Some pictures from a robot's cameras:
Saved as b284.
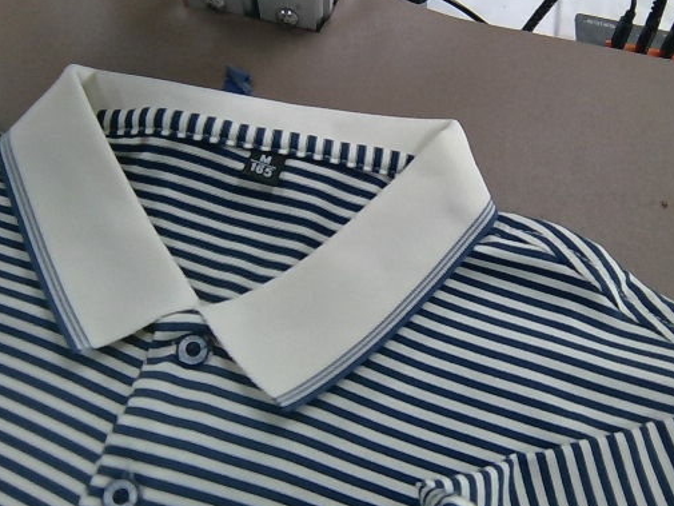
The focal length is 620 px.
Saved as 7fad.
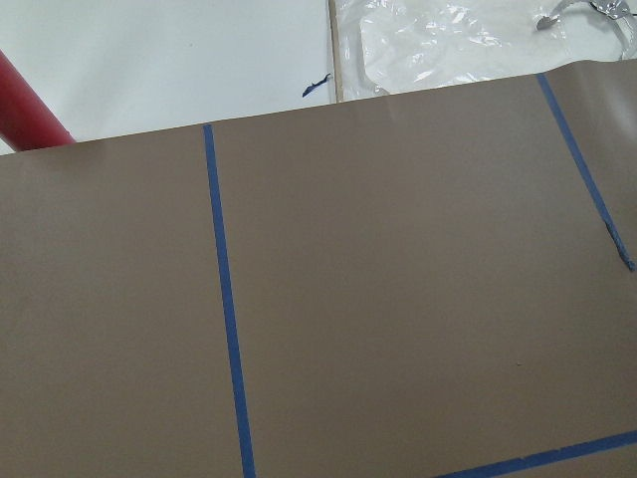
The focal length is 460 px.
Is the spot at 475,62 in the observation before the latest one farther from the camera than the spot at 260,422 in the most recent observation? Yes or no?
no
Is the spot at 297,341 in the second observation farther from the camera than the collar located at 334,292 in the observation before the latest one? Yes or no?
yes
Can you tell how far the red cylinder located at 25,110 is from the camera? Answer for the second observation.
50.1 cm
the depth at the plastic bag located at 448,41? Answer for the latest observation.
70.8 cm
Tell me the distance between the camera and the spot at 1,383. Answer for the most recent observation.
42.1 cm
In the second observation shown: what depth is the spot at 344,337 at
44.0 cm
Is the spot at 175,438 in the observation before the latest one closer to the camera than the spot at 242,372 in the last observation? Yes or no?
yes
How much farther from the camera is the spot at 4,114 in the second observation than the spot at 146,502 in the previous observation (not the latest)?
28.5 cm
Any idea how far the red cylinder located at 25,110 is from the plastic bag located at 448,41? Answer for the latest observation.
58.1 cm
